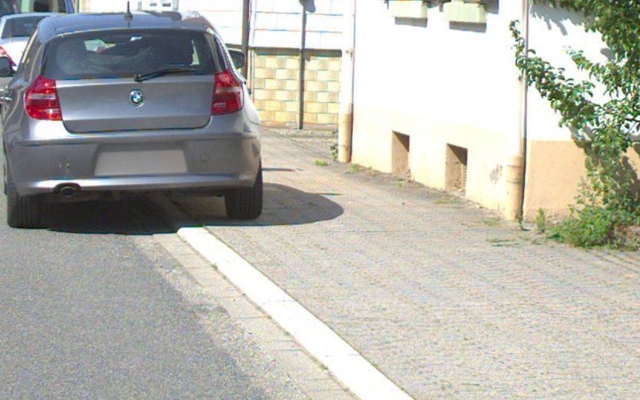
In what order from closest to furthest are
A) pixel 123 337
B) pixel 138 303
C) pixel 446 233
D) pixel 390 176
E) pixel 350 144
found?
pixel 123 337, pixel 138 303, pixel 446 233, pixel 390 176, pixel 350 144

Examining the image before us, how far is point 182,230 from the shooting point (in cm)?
1699

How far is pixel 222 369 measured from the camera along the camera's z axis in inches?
422

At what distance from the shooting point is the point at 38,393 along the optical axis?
992cm

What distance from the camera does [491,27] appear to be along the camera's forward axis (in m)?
19.7

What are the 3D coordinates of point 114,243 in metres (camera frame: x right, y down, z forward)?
(-1.24, 0.26, 16.04)

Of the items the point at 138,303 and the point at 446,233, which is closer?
the point at 138,303

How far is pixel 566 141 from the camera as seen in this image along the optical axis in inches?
696

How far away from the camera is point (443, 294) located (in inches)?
520

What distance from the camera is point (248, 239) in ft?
52.4

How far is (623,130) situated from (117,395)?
25.2ft

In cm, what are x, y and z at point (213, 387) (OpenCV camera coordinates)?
(-41, 71, 1023)

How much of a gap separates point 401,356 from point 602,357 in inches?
32.5

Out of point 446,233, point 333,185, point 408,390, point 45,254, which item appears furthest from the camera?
point 333,185

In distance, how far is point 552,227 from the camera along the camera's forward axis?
17062 mm

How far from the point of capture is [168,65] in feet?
56.3

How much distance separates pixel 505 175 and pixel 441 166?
7.37 feet

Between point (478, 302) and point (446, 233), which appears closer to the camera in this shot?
point (478, 302)

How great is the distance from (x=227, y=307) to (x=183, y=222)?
4707 millimetres

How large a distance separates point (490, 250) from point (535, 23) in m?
2.05

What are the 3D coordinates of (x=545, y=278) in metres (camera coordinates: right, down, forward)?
(1.19, 0.41, 14.04)

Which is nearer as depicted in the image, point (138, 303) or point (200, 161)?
point (138, 303)

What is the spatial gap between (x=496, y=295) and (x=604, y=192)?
430 cm
